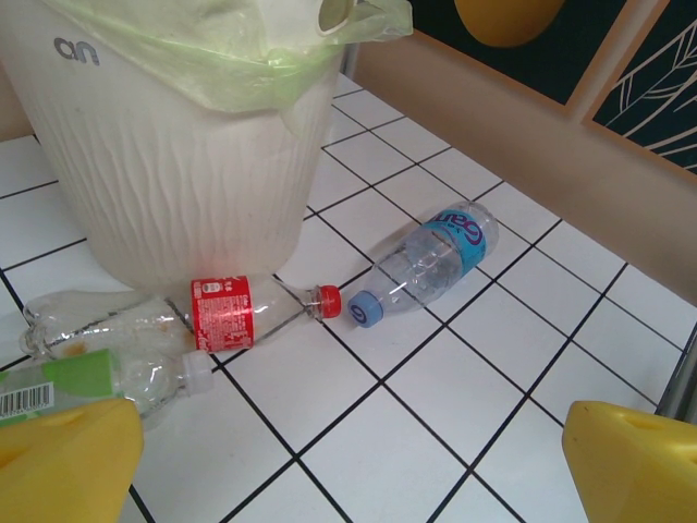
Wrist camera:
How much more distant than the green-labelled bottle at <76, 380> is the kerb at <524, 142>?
Approximately 0.388 m.
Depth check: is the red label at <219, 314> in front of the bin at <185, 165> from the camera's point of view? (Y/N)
N.
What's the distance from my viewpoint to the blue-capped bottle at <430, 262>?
Approximately 0.418 m.
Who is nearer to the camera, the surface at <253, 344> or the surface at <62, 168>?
The surface at <62, 168>.
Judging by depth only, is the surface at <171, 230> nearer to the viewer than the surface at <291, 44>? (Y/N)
N.
